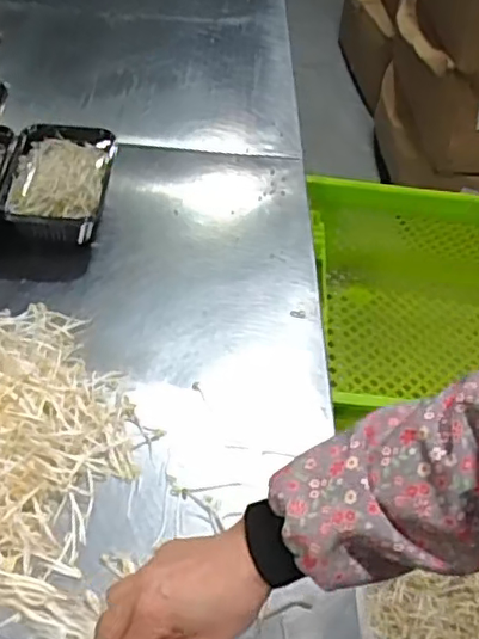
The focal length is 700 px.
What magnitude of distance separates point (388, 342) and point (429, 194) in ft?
0.780

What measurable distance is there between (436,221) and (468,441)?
737 mm

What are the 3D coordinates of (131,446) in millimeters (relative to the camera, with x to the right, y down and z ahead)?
(-101, 117, 663)

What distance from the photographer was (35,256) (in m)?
0.811

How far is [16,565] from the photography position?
578mm

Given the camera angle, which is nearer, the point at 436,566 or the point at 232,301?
the point at 436,566

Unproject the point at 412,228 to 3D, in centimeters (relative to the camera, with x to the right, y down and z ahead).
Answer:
(27.4, -14.6, 112.2)

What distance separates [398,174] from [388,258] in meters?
0.912

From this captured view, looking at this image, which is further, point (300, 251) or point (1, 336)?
point (300, 251)

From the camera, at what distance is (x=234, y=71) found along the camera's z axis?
1140 millimetres

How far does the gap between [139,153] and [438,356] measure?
552mm

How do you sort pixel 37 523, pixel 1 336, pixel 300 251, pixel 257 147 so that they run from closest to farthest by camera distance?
pixel 37 523
pixel 1 336
pixel 300 251
pixel 257 147

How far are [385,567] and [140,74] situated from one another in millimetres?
872

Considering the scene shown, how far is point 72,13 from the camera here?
1.196 metres

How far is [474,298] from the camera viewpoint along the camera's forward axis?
118.8cm

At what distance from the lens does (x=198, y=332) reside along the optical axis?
770mm

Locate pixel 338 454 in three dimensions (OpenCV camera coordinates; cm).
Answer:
(6.5, 8.8, 47.4)

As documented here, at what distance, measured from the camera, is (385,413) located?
1.642 feet

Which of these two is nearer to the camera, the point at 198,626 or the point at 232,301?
the point at 198,626

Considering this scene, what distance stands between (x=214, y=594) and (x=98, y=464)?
211mm

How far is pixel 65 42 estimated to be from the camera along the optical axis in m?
1.100

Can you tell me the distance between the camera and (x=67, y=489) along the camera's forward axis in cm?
62.4

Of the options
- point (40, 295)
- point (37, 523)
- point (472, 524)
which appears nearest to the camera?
point (472, 524)
